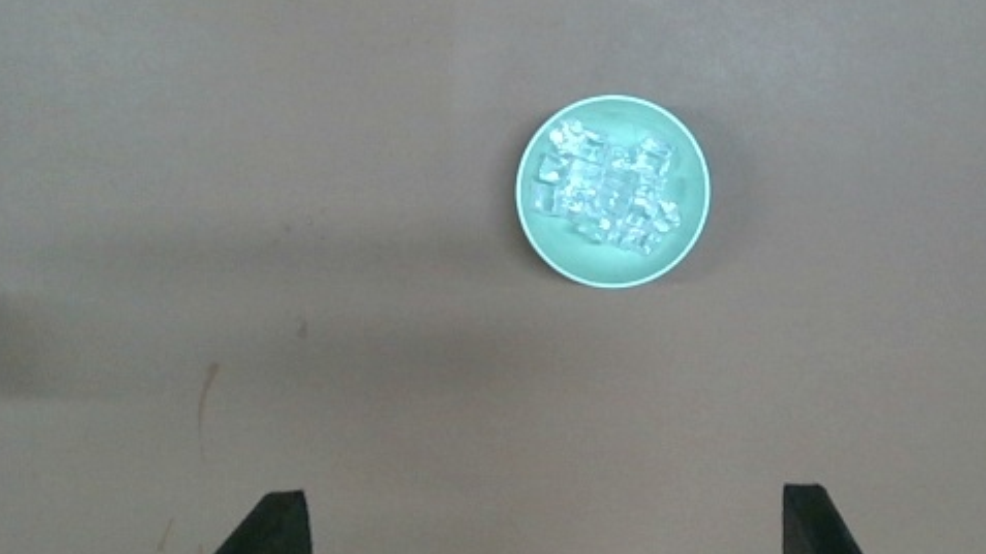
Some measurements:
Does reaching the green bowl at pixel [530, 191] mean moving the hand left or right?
Left, I think.
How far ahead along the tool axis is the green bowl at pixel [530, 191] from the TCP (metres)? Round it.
Approx. 0.42 m.
